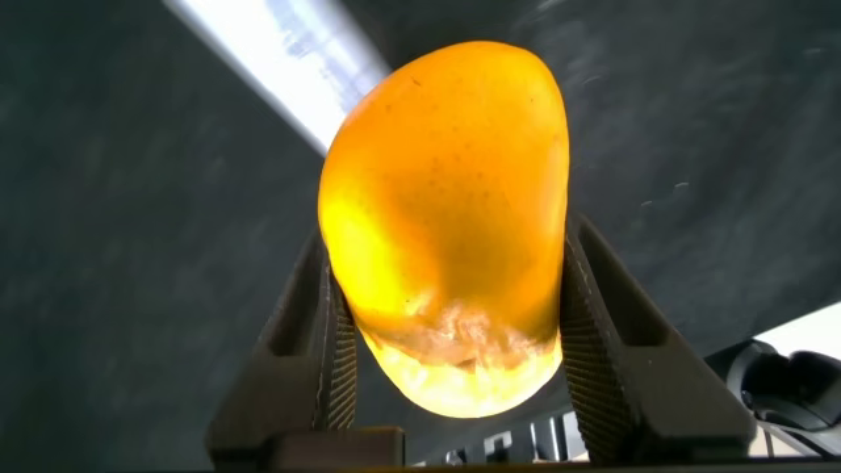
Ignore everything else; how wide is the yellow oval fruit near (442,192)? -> 4.8 cm.
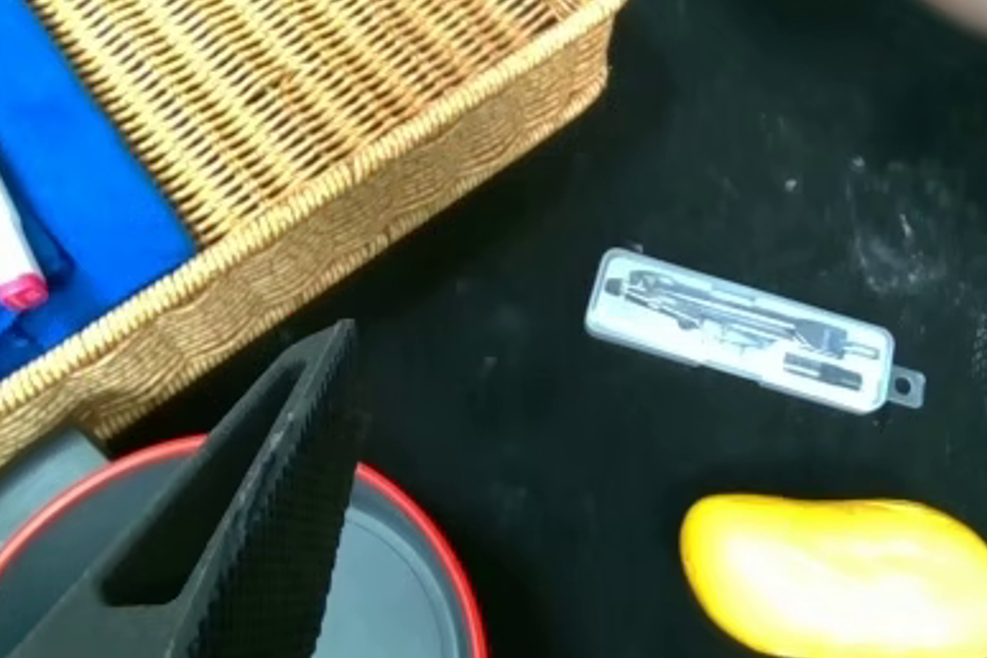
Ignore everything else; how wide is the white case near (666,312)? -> 3.7 cm.
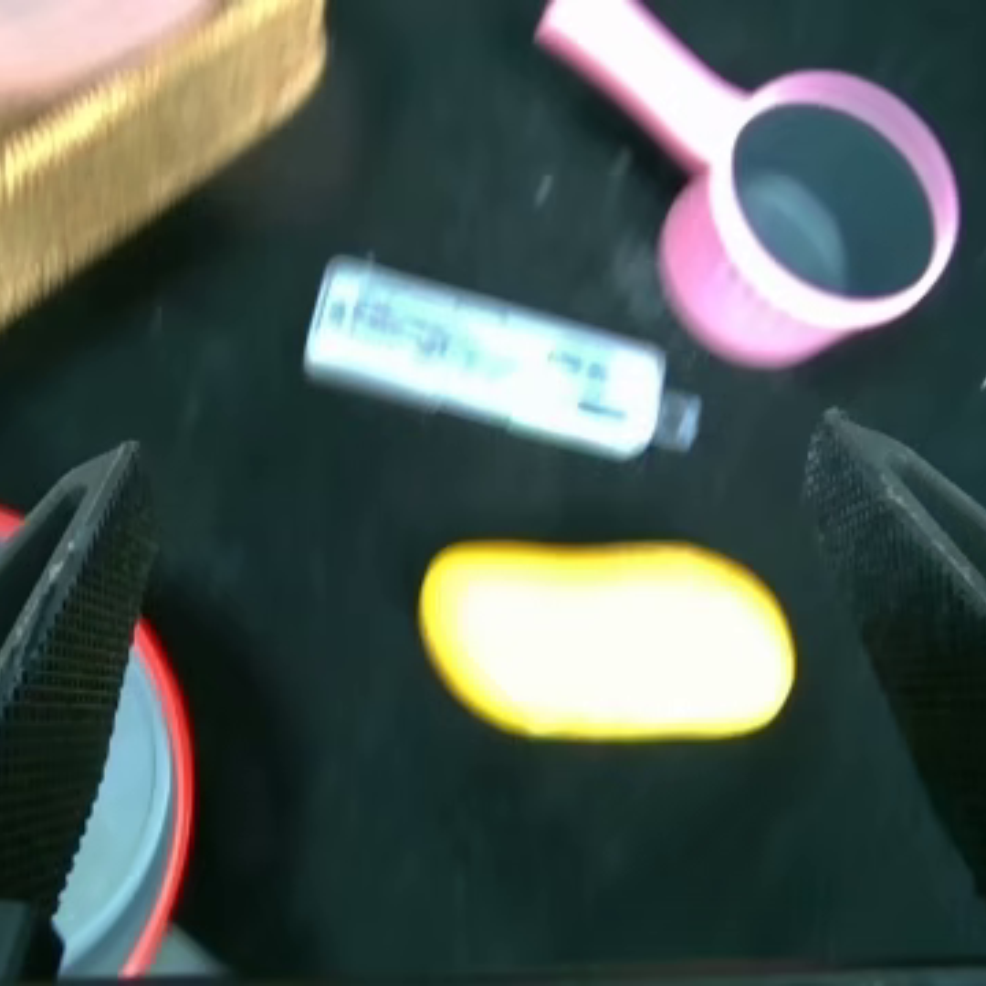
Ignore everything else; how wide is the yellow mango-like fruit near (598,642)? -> 5.9 cm.
